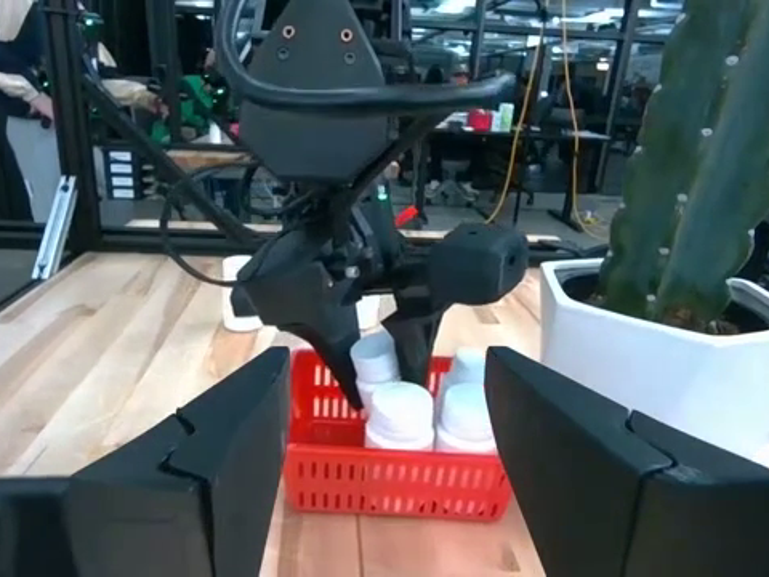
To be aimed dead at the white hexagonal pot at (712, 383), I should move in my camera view down.
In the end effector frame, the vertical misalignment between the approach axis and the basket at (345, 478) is 14.8 cm down.
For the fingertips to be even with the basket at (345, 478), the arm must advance 14.2 cm.
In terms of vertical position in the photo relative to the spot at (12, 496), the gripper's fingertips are further up.
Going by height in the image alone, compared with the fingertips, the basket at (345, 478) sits lower.
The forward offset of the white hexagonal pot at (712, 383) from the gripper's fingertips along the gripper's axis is 12.3 cm.
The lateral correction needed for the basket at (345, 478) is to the left.
